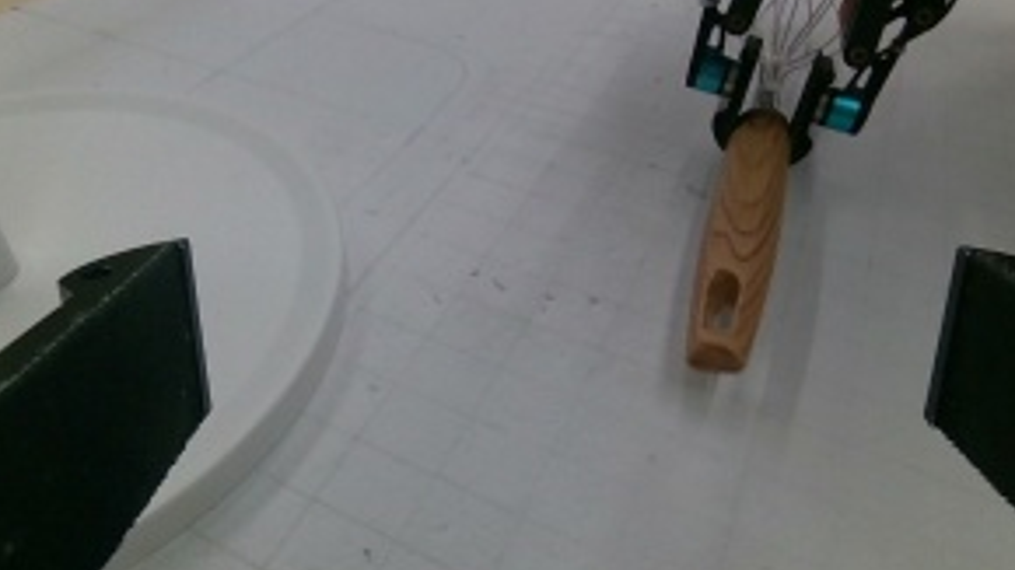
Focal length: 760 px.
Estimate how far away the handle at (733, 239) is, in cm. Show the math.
Physical size ≈ 2.2 cm
Endpoints: (704, 233), (776, 248)
Size in the image = √((776 - 704)² + (248 - 233)²) = 74 px
Depth = focal length × physical size / size in the image = 760 × 2.2 / 74 = 22.6 cm
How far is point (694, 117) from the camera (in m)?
0.333
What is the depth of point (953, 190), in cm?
30.1
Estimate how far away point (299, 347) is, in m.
0.207
